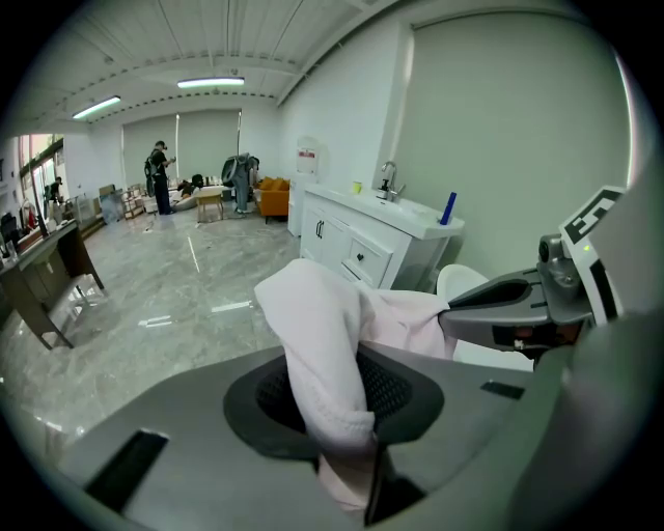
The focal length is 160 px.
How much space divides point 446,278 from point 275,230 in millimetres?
2287

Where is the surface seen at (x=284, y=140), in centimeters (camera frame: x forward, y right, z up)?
(301.8, -110.3, 295.7)

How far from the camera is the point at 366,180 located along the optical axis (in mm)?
1248

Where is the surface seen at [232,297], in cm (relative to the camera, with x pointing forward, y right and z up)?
(110.3, -77.7, -24.3)

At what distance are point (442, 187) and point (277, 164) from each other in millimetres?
4385

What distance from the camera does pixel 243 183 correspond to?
8.371 feet

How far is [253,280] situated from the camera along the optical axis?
1307 millimetres

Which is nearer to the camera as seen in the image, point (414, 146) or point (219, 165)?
point (414, 146)

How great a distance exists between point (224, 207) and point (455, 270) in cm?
418.6

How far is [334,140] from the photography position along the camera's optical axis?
1519 mm

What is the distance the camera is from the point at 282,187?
2.469 m

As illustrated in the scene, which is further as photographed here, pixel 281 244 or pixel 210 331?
pixel 281 244

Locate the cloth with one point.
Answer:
(316, 354)

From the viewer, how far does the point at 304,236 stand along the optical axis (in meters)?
1.339

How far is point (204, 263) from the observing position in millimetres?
1380

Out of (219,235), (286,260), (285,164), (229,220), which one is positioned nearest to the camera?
(286,260)

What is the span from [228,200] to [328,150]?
11.849 ft

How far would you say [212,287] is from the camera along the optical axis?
113.7cm
